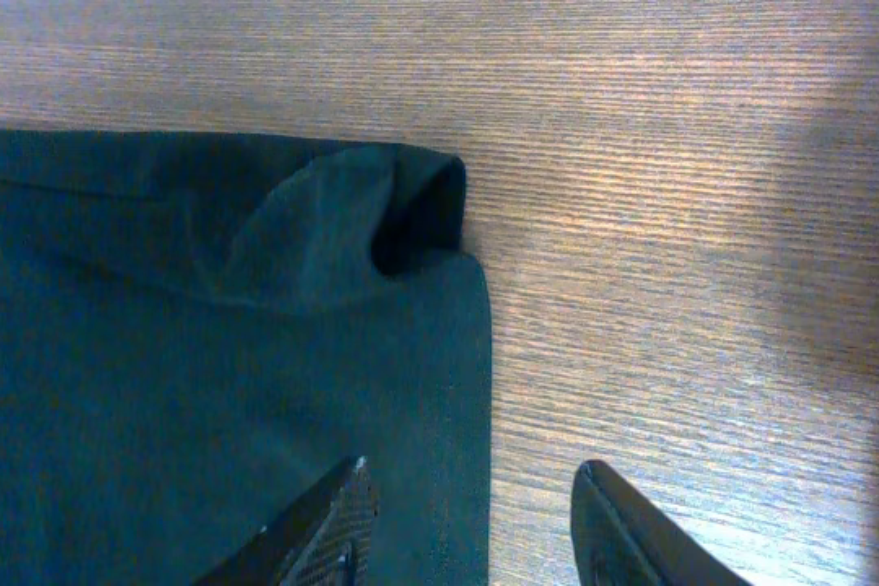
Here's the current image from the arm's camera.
To bring the tool in line with the black cloth at [223, 301], nudge it left.
Depth-wise, along the approach, the black cloth at [223, 301] lies in front of the fingers by 0.116 meters.
